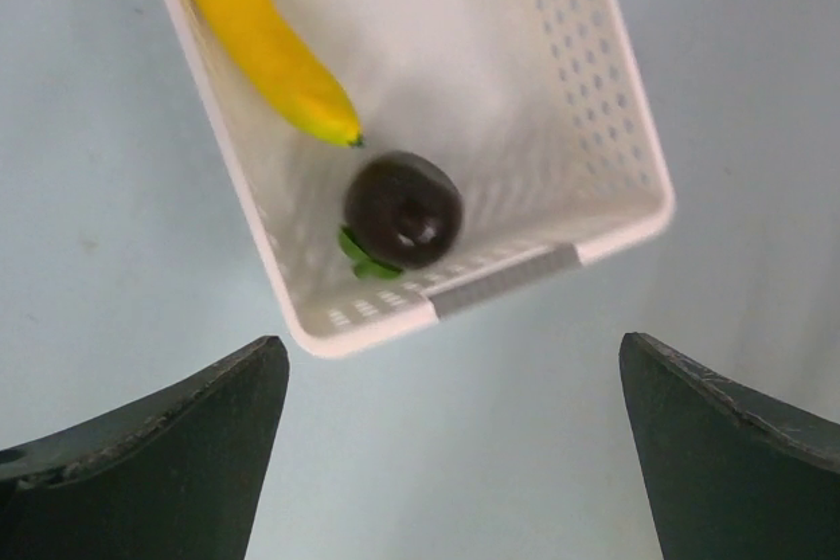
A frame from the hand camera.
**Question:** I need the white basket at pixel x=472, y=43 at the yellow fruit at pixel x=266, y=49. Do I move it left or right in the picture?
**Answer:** left

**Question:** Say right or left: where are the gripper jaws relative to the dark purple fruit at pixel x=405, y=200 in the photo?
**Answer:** right

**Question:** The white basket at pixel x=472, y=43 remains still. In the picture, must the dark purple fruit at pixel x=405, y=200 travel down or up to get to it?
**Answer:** up

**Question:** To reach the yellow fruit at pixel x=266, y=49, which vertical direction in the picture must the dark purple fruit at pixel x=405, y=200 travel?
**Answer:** up

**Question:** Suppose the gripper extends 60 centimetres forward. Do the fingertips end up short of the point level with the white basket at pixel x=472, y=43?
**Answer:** no

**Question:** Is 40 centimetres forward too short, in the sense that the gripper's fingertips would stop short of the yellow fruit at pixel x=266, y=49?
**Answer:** no

